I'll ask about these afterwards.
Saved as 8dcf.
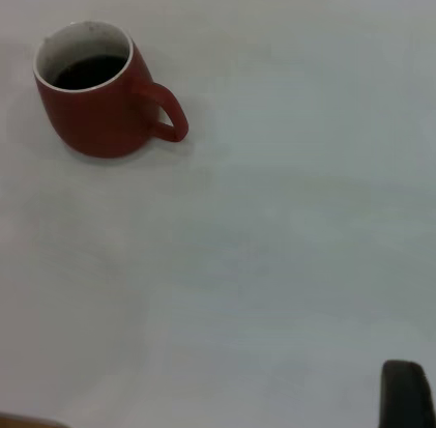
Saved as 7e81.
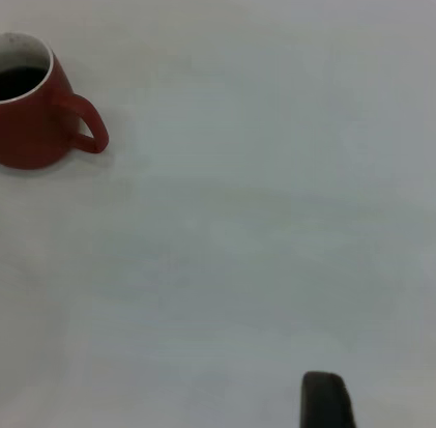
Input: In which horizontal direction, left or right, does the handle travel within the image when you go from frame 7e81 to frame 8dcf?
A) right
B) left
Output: A
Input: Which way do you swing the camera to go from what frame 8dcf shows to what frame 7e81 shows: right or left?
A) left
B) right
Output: B
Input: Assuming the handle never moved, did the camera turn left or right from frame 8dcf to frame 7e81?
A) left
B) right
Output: B
